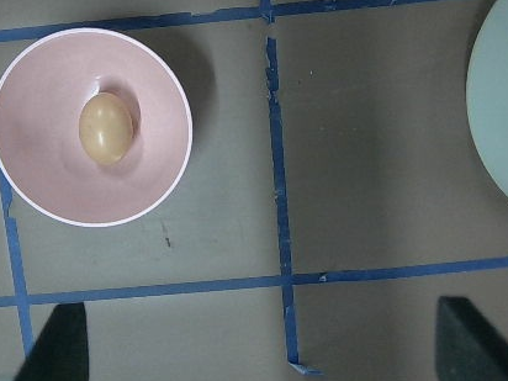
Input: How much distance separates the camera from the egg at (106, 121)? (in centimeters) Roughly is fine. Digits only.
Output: 45
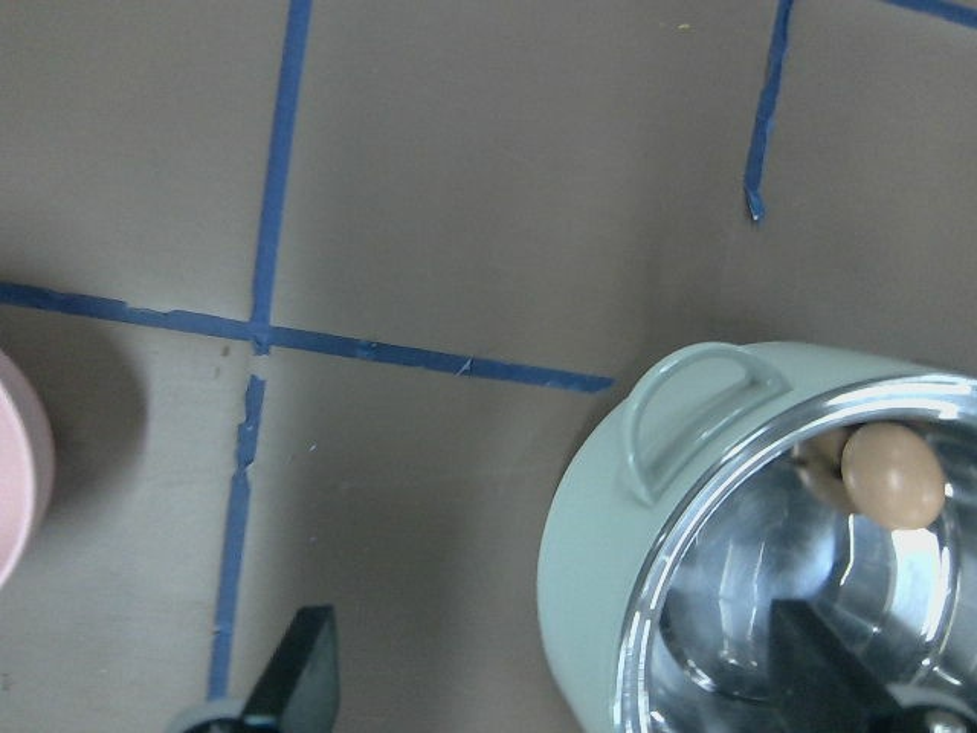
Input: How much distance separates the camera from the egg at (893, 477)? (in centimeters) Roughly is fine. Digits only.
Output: 33
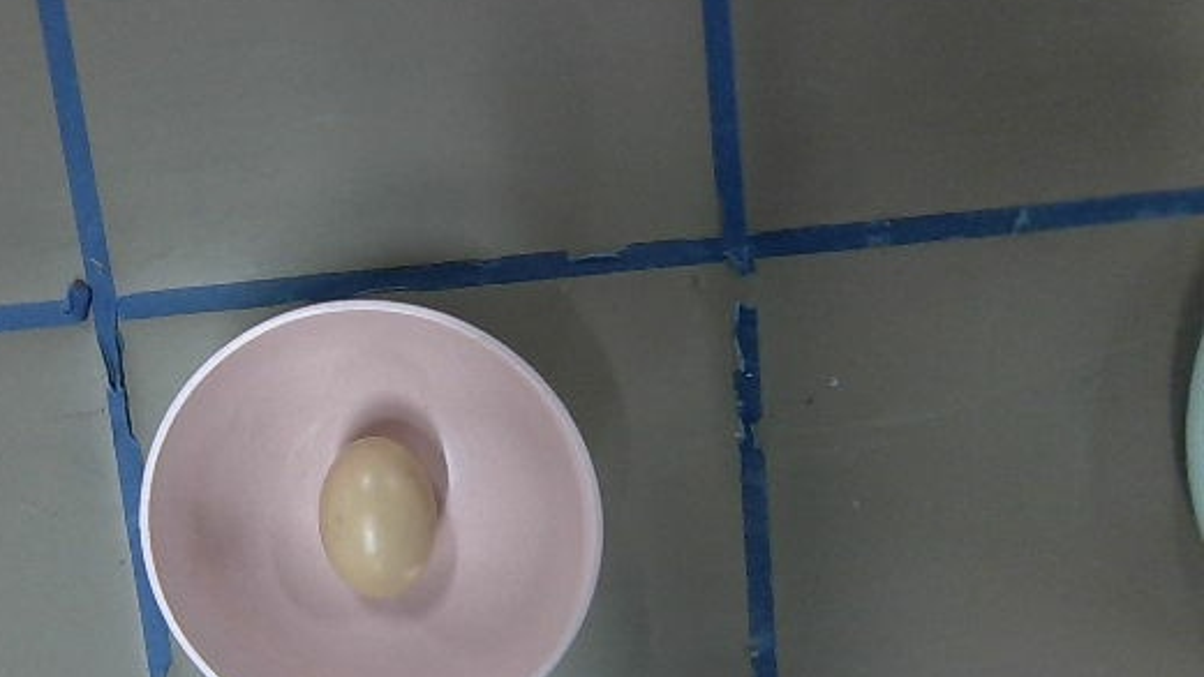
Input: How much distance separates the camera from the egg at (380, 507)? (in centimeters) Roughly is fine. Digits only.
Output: 38
